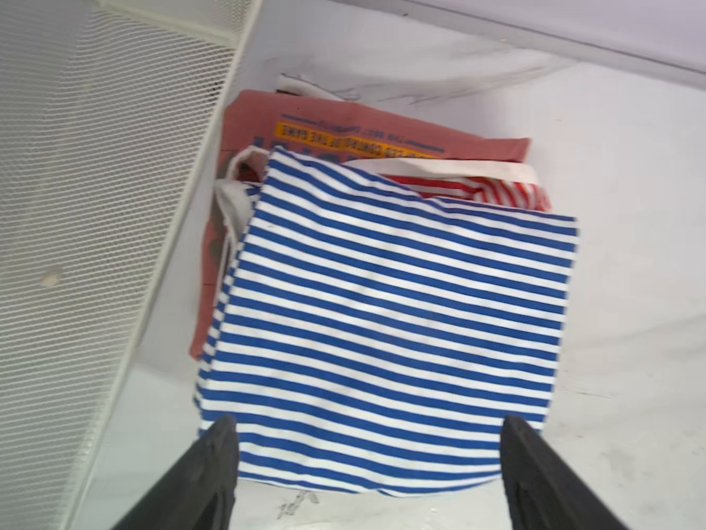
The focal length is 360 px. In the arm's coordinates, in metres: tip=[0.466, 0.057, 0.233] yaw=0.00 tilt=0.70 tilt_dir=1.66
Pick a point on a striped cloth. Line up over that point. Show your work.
Striped cloth: pixel (387, 331)
Spot straight below the gripper: (385, 376)
Offset right in the picture ≈ 0.001 m
Offset up in the picture ≈ 0.025 m
Picture right, in the arm's axes = (cos(yaw), sin(yaw)) = (cos(0.00), sin(0.00)) = (1.000, 0.000)
Picture up, in the arm's axes = (-sin(yaw), cos(yaw)) = (0.000, 1.000)
Move = offset right · picture right + offset up · picture up = 0.001 · (1.000, 0.000) + 0.025 · (0.000, 1.000) = (0.001, 0.025) m
Target = tip + move = (0.466, 0.057) + (0.001, 0.025) = (0.467, 0.082) m
Length of the move = √(0.001² + 0.025²) = 0.025 m
Lined up before the move (within 0.02 m)? 0.025 ≥ 0.02, so no
